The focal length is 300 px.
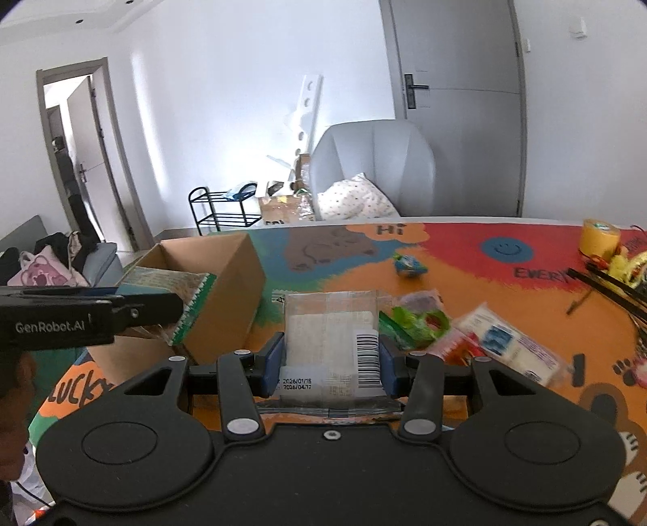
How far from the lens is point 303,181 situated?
1.894 metres

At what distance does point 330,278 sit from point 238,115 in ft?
6.713

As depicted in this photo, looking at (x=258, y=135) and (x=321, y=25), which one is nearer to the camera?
(x=321, y=25)

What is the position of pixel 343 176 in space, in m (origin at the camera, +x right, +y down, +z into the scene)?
(0.042, -0.349, 1.129)

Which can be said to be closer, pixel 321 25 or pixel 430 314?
pixel 430 314

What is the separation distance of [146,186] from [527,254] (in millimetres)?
3071

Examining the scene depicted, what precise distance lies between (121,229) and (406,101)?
2.909m

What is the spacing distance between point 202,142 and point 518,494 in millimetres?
2628

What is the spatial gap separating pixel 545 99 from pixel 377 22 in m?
1.114

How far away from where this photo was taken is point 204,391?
84mm

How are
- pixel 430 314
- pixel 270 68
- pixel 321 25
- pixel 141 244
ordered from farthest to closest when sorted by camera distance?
pixel 141 244 → pixel 270 68 → pixel 321 25 → pixel 430 314

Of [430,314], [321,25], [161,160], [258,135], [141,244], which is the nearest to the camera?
[430,314]

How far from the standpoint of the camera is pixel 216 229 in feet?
8.459

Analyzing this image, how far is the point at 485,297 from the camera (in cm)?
35.7

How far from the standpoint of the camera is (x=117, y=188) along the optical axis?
2363mm

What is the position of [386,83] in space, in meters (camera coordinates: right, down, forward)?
(0.341, -1.163, 1.648)

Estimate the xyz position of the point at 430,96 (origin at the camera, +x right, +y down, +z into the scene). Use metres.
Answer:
(0.618, -1.077, 1.613)

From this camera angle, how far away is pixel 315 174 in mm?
1095

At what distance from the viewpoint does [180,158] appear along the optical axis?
2.309 meters

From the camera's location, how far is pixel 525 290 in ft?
1.150

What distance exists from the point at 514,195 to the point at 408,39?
1259 millimetres

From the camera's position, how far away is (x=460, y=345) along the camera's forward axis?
0.262 meters
